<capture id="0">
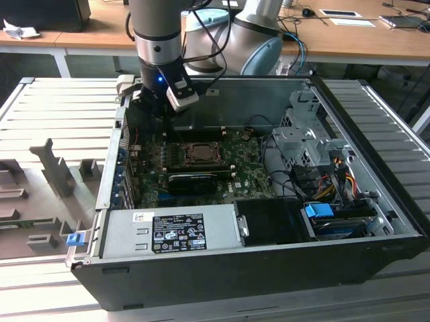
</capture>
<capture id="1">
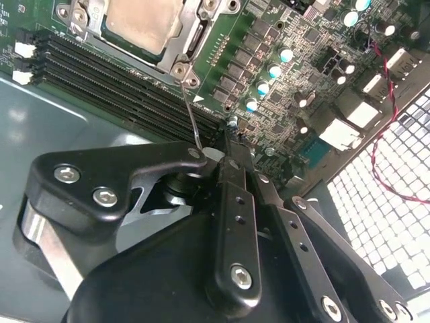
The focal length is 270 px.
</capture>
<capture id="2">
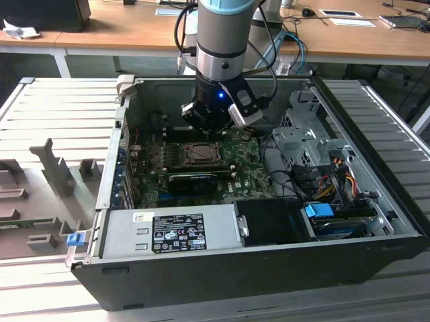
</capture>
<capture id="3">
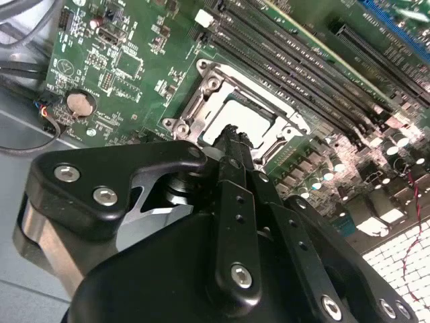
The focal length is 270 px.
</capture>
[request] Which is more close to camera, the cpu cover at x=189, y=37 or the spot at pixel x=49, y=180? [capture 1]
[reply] spot at pixel x=49, y=180
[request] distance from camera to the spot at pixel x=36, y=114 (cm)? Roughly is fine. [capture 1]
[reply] 20
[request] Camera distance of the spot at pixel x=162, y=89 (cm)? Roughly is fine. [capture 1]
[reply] 20
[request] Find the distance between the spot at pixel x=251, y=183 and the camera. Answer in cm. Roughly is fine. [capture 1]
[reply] 12
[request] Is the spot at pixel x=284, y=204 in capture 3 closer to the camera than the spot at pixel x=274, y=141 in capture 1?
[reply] Yes
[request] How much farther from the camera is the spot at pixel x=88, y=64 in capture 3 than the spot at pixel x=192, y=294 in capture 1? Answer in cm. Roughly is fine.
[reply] 13
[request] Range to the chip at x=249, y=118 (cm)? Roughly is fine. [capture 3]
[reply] 20
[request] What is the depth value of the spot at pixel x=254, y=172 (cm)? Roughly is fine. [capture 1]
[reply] 13
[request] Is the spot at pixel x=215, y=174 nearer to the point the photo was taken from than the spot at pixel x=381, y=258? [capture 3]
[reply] Yes
